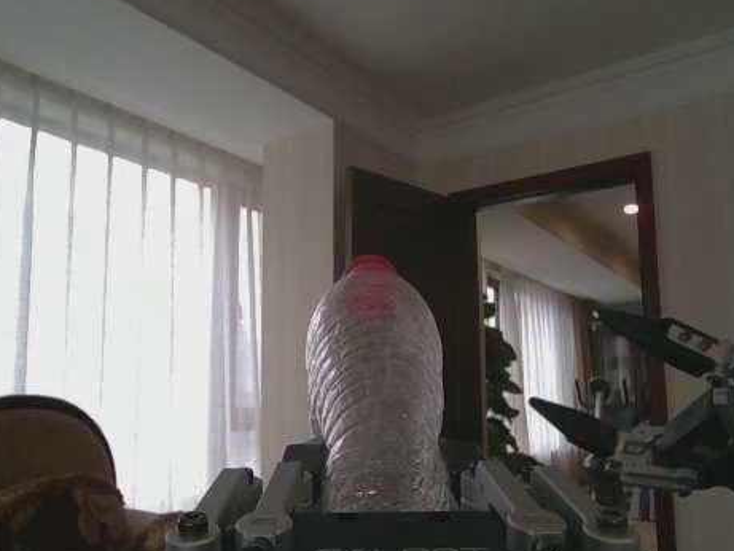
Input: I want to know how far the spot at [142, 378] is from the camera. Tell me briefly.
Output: The depth is 2.79 m.
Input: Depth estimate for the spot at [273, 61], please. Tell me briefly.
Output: It's about 2.40 m away.
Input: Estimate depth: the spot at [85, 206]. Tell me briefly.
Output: 2.68 m or so.
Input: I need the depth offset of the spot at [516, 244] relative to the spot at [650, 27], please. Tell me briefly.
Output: Roughly 0.65 m farther from the camera.
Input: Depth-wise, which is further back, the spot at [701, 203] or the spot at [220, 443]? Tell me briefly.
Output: The spot at [220, 443] sits farther back.
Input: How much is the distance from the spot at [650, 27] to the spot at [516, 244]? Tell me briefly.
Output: About 1.06 m.
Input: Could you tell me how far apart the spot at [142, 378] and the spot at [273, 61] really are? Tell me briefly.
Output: ~1.48 m
